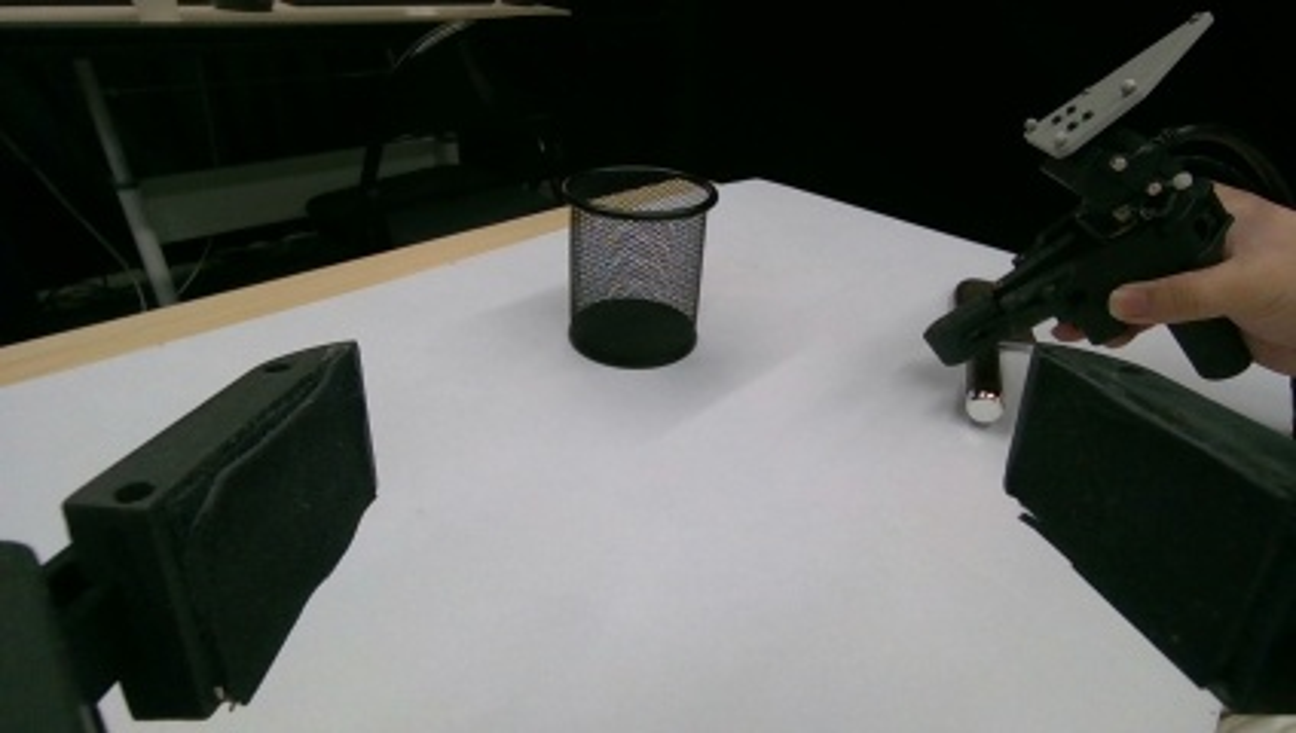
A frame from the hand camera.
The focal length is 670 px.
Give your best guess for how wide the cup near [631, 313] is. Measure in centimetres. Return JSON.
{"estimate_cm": 7.6}
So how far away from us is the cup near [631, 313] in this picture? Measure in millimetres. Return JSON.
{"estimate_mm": 383}
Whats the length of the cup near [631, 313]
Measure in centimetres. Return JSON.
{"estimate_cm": 12.7}
